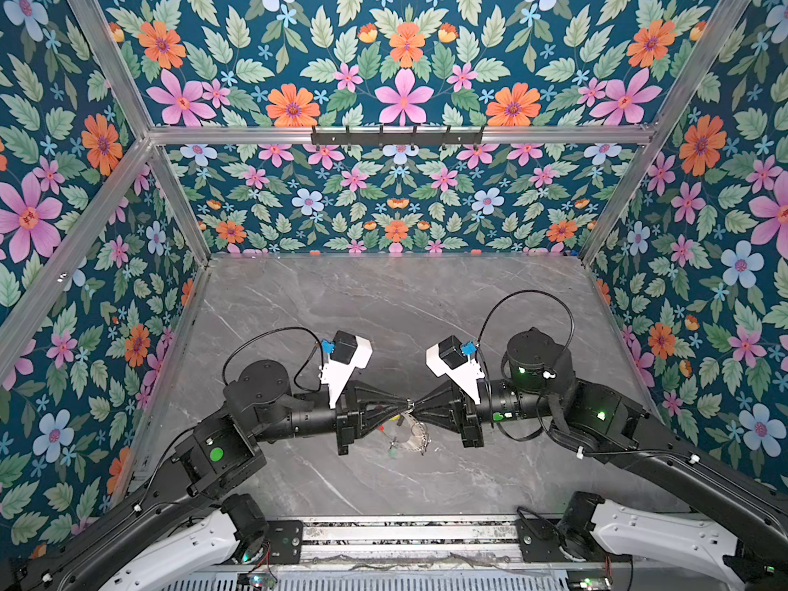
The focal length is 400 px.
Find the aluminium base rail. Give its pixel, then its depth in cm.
(458, 559), 74.3 cm
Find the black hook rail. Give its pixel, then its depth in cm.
(380, 136), 93.9 cm
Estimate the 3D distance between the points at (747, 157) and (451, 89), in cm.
57.1
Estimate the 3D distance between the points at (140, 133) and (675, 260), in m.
1.264
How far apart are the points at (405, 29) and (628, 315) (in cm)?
90.4
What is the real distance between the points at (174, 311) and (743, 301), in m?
1.309
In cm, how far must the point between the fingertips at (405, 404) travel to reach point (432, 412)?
5.7
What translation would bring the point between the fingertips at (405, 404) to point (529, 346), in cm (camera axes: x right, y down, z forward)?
14.8, -8.8, -5.9
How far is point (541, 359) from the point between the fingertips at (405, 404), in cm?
19.0
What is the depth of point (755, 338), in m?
0.729
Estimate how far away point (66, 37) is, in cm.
73.4
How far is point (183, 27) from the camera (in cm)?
78.7
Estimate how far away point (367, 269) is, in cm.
121.4
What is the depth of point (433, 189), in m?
1.096
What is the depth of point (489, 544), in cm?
76.5
